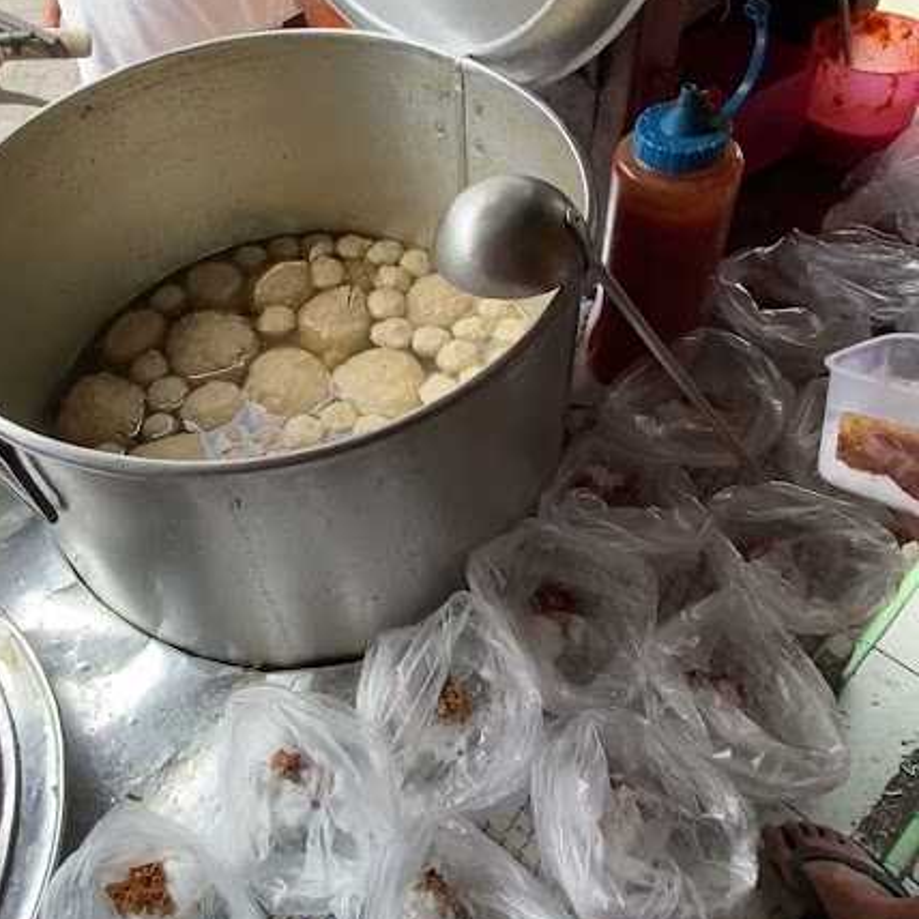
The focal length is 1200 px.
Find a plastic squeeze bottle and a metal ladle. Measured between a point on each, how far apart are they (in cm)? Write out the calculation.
Plastic squeeze bottle: at (673, 213), depth ≈ 72.0 cm
Metal ladle: at (546, 258), depth ≈ 57.1 cm
Gap across the image ≈ 10.9 cm
Depth gap = 72.0 - 57.1 = 14.9 cm
Straight-line distance = sqrt(gap across the image^2 + depth gap^2) = sqrt(10.9^2 + 14.9^2) = 18.5 cm
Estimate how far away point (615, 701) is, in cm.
66.0
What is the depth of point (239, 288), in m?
0.892
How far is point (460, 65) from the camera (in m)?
0.710
